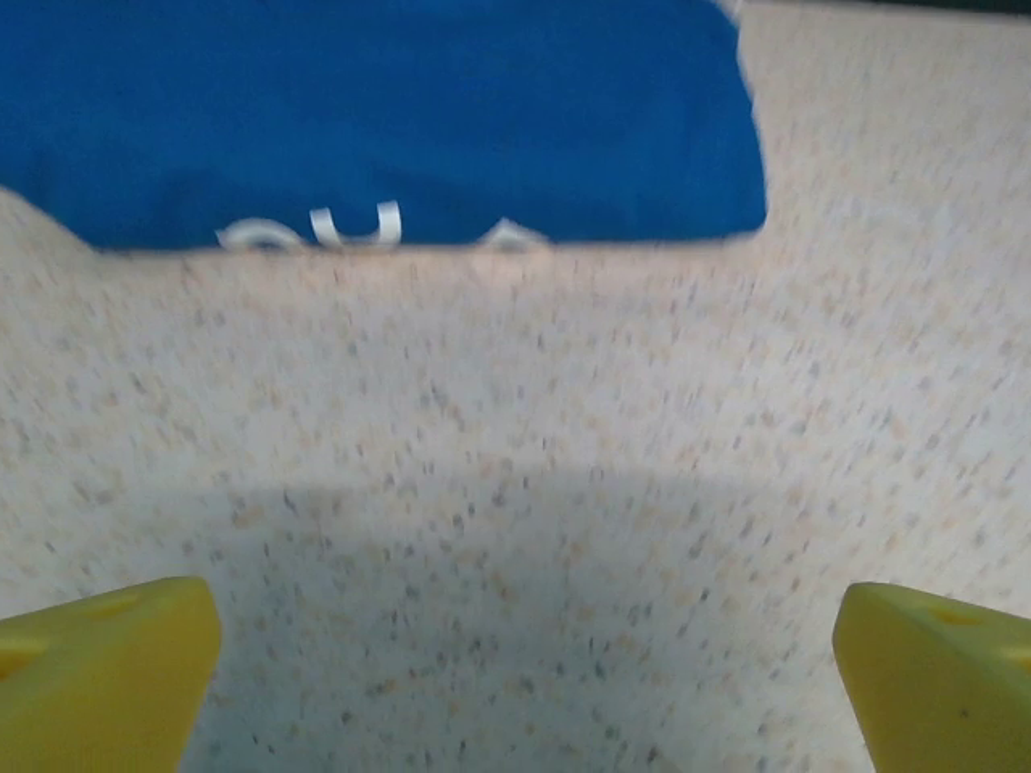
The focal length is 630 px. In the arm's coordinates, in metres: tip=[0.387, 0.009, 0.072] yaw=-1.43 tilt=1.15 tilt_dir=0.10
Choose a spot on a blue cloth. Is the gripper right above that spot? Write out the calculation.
Blue cloth: at (163, 121)
Spot straight below the gripper: (503, 705)
Error right in the image ≈ -0.110 m
Error up in the image ≈ 0.148 m
Image right, in the arm's axes = (cos(yaw), sin(yaw)) = (cos(-1.43), sin(-1.43)) = (0.140, -0.990)
Image up, in the arm's axes = (-sin(yaw), cos(yaw)) = (0.990, 0.140)
Move = error right * image right + error up * image up = -0.110 * (0.140, -0.990) + 0.148 * (0.990, 0.140) = (0.131, 0.130) m
New position = tip + move = (0.387, 0.009) + (0.131, 0.130) = (0.518, 0.139) m
Distance to move = sqrt(0.131^2 + 0.130^2) = 0.185 m
Lined up (within 0.02 m)? 0.185 >= 0.02, so no
